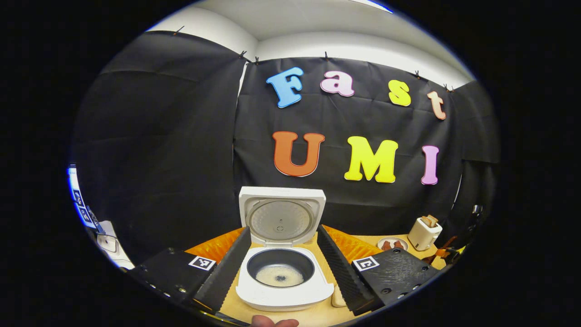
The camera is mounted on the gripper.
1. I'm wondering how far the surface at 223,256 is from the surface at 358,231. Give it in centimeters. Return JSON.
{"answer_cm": 92}
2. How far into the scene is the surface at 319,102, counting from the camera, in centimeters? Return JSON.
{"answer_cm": 81}
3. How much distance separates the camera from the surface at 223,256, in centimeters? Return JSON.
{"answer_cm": 8}
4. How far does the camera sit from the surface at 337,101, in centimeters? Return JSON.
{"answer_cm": 79}
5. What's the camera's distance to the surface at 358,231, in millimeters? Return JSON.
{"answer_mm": 748}
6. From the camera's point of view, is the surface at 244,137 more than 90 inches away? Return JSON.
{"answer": false}
